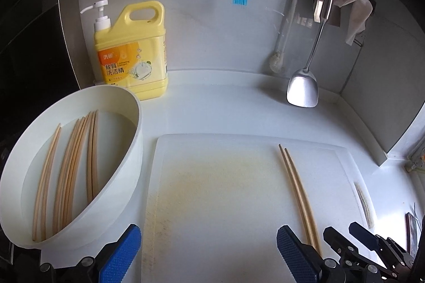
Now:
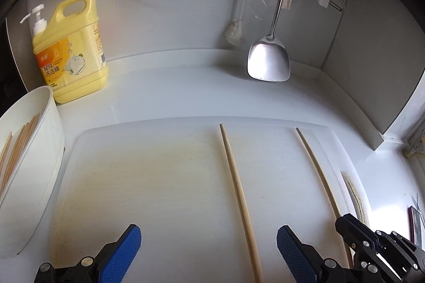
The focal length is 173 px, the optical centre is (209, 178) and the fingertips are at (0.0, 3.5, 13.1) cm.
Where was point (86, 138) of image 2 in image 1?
[169, 142]
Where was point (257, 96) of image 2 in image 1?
[293, 119]
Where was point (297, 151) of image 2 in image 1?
[324, 167]
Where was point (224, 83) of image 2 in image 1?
[269, 107]
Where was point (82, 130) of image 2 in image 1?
[157, 133]
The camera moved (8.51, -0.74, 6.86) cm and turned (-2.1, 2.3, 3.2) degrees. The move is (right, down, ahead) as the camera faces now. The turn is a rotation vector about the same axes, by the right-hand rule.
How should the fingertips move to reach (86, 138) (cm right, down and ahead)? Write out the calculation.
In image 1: (169, 142)
Lens distortion: too large to triangulate
Depth ~ 18.2 cm
Right of the camera ~ -16.2 cm
Down from the camera ~ -5.2 cm
From the fingertips = (right, down, depth) - fingertips = (-16.2, -5.2, 18.2) - (0.0, 3.5, 13.1) = (-16.2, -8.7, 5.1) cm
Between the fingers? no
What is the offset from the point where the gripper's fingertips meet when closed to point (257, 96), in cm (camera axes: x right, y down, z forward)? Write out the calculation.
In image 1: (293, 119)
Lens distortion: too large to triangulate
Depth ~ 26.7 cm
Right of the camera ~ 8.4 cm
Down from the camera ~ -14.2 cm
From the fingertips = (right, down, depth) - fingertips = (8.4, -14.2, 26.7) - (0.0, 3.5, 13.1) = (8.4, -17.7, 13.6) cm
Between the fingers? no
